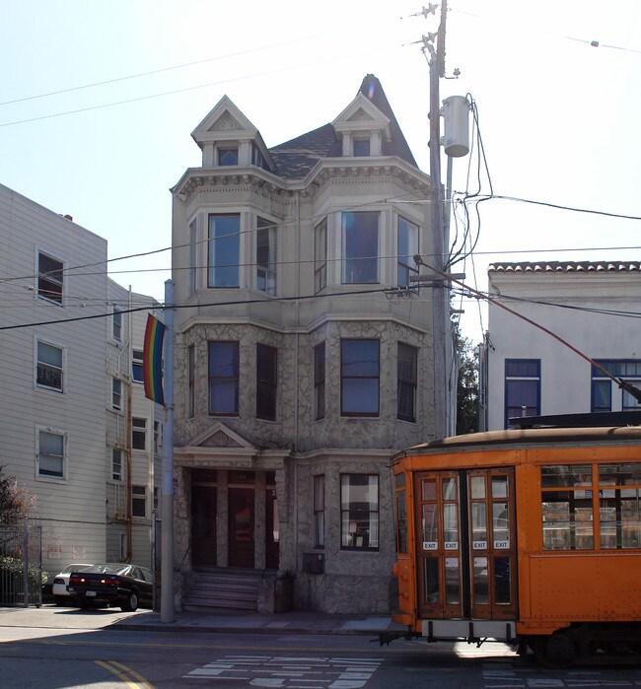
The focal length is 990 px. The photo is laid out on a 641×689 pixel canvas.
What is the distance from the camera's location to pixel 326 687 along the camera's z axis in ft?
39.6

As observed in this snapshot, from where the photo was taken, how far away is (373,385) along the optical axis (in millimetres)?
23594

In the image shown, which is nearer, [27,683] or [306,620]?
[27,683]

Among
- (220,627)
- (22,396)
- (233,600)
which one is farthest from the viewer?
(22,396)

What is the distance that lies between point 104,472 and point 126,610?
10.1m

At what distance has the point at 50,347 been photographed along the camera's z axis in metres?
31.3

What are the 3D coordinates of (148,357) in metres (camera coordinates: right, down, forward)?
(-3.68, 0.27, 21.11)

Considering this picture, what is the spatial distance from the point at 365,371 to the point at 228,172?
613cm

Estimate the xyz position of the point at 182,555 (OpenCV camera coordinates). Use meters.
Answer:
(-3.40, 5.22, 24.41)

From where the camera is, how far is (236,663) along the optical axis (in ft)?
46.3

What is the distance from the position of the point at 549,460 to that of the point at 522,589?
1764 millimetres

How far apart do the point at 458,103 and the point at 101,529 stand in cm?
2079

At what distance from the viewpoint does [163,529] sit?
2084 centimetres

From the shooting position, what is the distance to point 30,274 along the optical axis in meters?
30.3

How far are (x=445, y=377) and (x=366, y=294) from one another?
593cm

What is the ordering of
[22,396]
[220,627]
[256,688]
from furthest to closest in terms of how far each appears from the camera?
[22,396], [220,627], [256,688]

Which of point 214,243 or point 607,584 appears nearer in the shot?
point 607,584

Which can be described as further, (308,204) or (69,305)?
(69,305)

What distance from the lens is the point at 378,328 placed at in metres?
23.6

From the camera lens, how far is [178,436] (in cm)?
2514

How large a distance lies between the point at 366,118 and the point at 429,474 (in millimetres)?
12929

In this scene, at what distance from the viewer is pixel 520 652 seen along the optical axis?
44.3ft

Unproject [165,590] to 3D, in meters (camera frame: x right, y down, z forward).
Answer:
(-3.23, 5.13, 20.52)
